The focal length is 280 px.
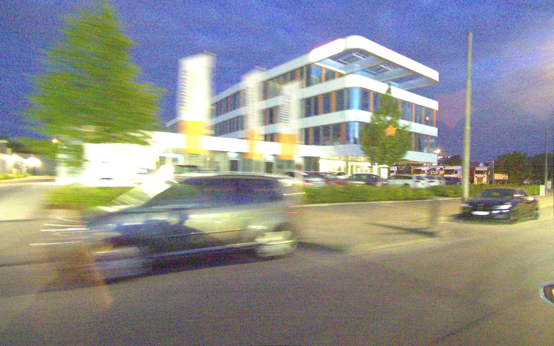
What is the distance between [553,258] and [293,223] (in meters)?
5.44

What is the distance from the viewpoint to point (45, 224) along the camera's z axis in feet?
26.9

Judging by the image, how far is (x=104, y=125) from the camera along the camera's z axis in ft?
38.9

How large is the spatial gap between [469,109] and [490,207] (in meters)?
10.4

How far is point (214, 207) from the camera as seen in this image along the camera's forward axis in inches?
191

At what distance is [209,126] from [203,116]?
575 millimetres

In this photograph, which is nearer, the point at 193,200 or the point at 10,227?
the point at 193,200

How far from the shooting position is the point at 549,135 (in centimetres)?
5279

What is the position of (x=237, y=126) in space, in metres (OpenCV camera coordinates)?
(-6.92, -7.72, 46.71)

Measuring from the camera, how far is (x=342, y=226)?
9144mm

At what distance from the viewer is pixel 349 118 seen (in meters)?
29.9

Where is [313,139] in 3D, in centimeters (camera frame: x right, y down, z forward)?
(420, -419, 3428)

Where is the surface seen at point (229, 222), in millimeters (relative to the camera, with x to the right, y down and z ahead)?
(-876, 801, 4987)

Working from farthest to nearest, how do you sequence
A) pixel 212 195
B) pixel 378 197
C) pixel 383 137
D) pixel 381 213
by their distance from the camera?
pixel 383 137
pixel 378 197
pixel 381 213
pixel 212 195

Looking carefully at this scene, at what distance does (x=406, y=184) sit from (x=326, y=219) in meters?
17.6

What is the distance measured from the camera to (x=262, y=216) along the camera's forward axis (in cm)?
537

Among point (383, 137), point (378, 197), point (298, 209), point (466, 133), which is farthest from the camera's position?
point (383, 137)

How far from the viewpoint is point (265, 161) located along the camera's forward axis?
99.6ft

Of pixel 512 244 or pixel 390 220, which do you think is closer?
pixel 512 244

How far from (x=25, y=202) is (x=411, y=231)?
1436 cm

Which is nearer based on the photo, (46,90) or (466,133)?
(46,90)

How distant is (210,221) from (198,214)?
0.74 feet

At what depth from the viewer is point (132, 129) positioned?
14.4m
